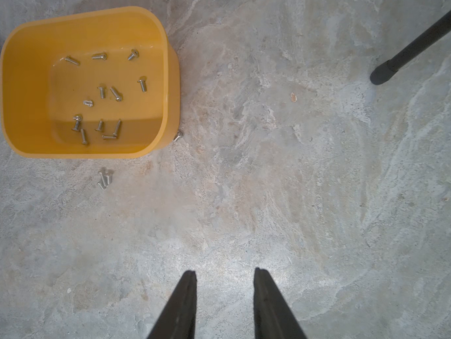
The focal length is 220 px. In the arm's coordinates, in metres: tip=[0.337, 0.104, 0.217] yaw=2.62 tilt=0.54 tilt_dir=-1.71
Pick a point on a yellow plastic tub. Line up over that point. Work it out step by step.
Yellow plastic tub: at (47, 87)
Where the gripper would land: (260, 199)
Error right in the picture: about -0.339 m
Error up in the picture: about 0.157 m
Picture right, in the arm's axes = (cos(yaw), sin(yaw)) = (cos(2.62), sin(2.62)) = (-0.867, 0.498)
Picture up, in the arm's axes = (-sin(yaw), cos(yaw)) = (-0.498, -0.867)
Move = error right * picture right + error up * picture up = -0.339 * (-0.867, 0.498) + 0.157 * (-0.498, -0.867) = (0.216, -0.305) m
Goal = tip + move = (0.337, 0.104) + (0.216, -0.305) = (0.553, -0.201) m
Length of the move = sqrt(0.216^2 + (-0.305)^2) = 0.374 m
Already lined up (within 0.02 m)? 0.374 >= 0.02, so no
